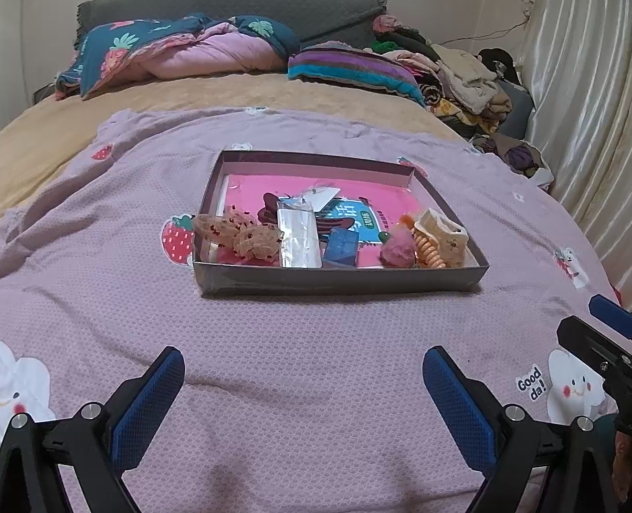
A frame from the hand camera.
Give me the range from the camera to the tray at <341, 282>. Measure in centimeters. Estimated at 25.6 cm.
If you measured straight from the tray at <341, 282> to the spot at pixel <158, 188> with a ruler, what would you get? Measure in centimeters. My estimate is 26.3 cm.
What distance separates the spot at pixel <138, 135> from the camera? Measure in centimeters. It's 43.5 cm away.
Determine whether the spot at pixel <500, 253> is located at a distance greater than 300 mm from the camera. Yep
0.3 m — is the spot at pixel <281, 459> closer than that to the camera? Yep
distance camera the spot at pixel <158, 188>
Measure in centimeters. It's roughly 33.5 cm from the lens.
